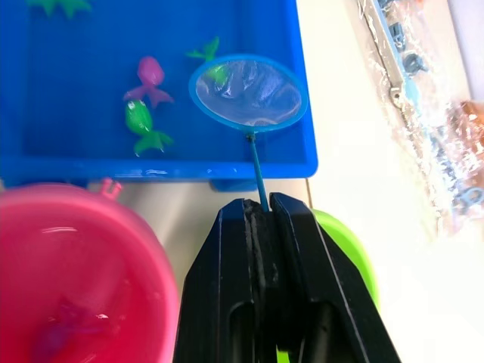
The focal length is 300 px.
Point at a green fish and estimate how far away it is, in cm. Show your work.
Location: (138, 117)
Edges: (125, 110), (155, 148)
Size in the image = √((155 - 125)² + (148 - 110)²) = 48 px
True size ≈ 3.2 cm
Distance = focal length × true size / size in the image = 300 × 3.2 / 48 = 20.0 cm
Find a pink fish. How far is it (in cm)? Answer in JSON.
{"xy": [150, 72], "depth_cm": 21.2}
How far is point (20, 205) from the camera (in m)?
0.11
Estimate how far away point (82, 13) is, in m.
0.21
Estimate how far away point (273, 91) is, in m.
0.20
